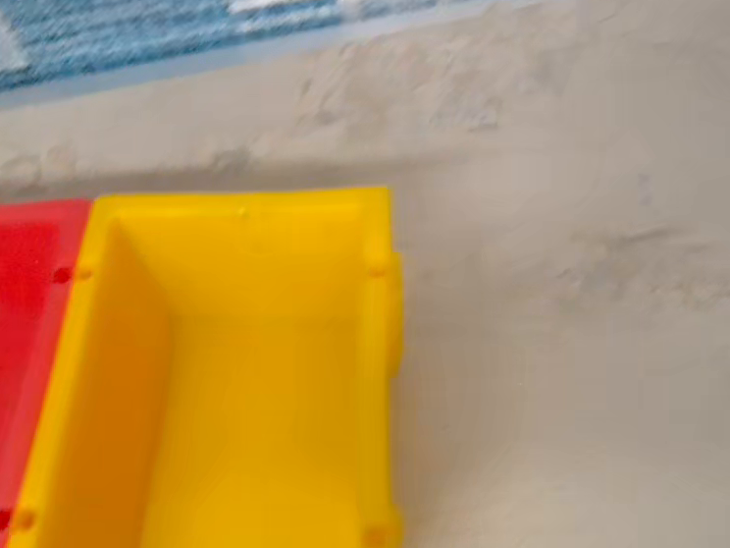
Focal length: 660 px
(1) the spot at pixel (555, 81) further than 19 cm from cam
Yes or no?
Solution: yes
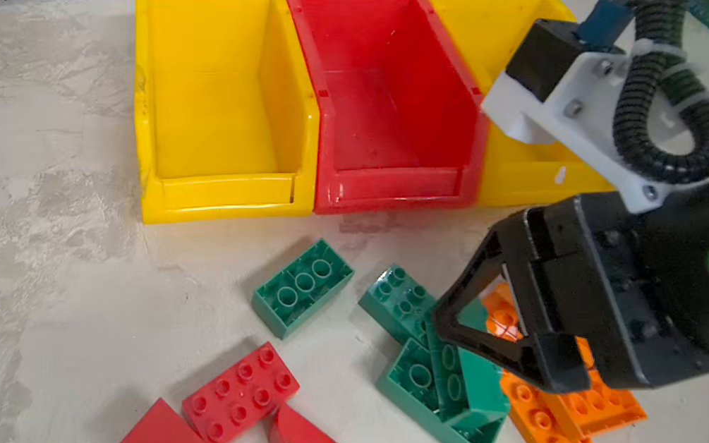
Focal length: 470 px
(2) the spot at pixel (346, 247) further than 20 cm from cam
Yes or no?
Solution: yes
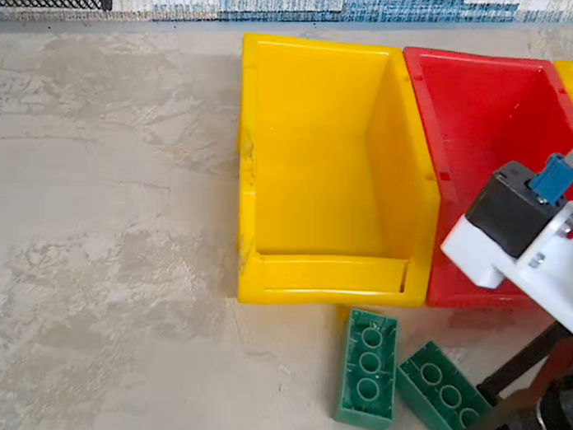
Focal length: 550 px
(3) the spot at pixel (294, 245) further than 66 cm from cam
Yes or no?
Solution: no
